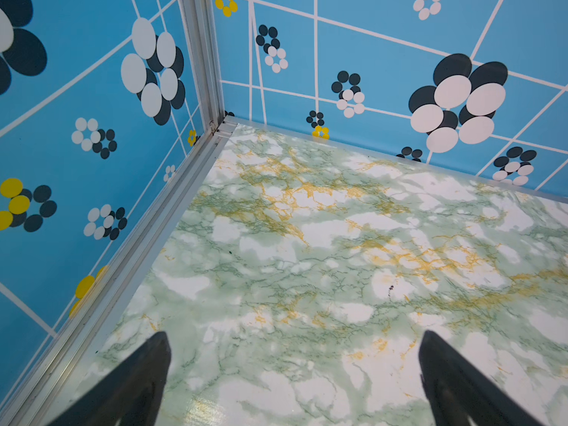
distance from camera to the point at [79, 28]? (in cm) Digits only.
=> 26
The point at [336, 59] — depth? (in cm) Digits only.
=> 43
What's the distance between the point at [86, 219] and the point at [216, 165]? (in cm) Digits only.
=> 20
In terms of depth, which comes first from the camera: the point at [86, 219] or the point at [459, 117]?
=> point at [86, 219]
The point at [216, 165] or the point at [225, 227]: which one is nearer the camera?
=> point at [225, 227]
